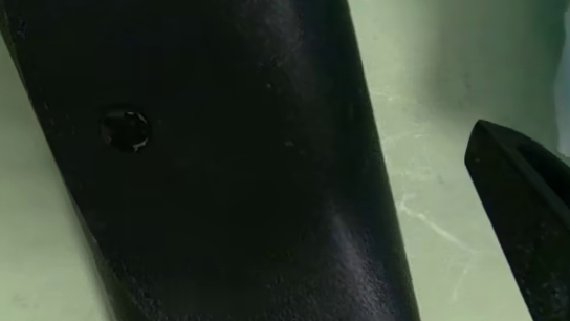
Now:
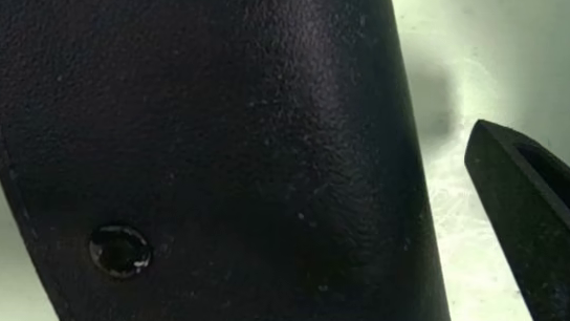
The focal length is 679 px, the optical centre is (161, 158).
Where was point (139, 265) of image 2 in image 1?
[138, 146]
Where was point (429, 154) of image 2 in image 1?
[367, 66]
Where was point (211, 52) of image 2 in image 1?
out of view
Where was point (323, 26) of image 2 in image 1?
out of view
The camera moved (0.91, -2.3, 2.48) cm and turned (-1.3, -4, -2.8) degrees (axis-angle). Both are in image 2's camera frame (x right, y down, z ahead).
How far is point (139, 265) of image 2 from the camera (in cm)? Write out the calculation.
Match in image 1: (138, 146)
Lens distortion: small
Without the rotation = (138, 146) rotated by (1.3, 4, 2.8) degrees = (186, 131)
Parallax in y = 131 − 265 = -134 px
Pixels from centre = 131 − 158 = -27 px
Depth = (focal length × move down − pixels from centre × move ahead) ÷ parallax = (679 × (-2.3) − (-27) × 2.48) ÷ (-134) = (-1561.7 − (-66.96)) ÷ (-134) = -1494.74 ÷ (-134) = 11.2 cm
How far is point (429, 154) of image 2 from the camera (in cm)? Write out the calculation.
Match in image 1: (367, 66)
Lens distortion: small
Without the rotation = (367, 66) rotated by (1.3, 4, 2.8) degrees = (426, 59)
Parallax in y = 59 − 154 = -95 px
Pixels from centre = 59 − 158 = -99 px
Depth = (focal length × move down − pixels from centre × move ahead) ÷ parallax = (679 × (-2.3) − (-99) × 2.48) ÷ (-95) = (-1561.7 − (-245.52)) ÷ (-95) = -1316.18 ÷ (-95) = 13.9 cm
